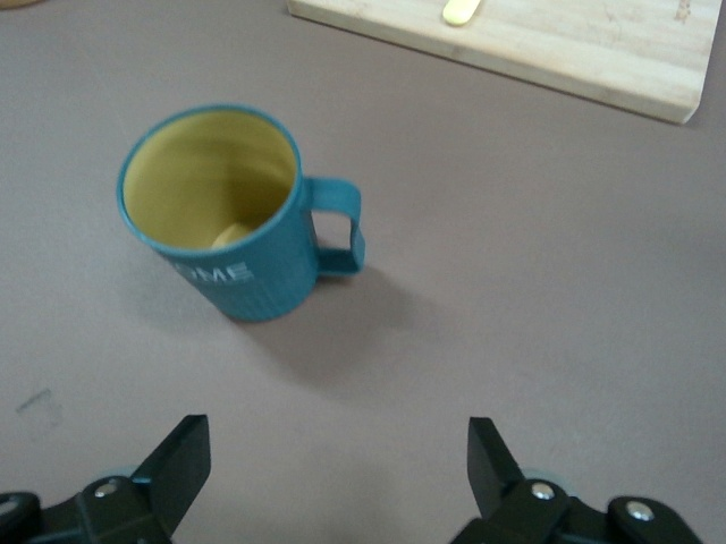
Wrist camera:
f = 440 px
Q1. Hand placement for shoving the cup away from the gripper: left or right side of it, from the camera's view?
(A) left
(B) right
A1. B

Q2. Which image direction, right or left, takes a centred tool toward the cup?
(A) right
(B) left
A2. B

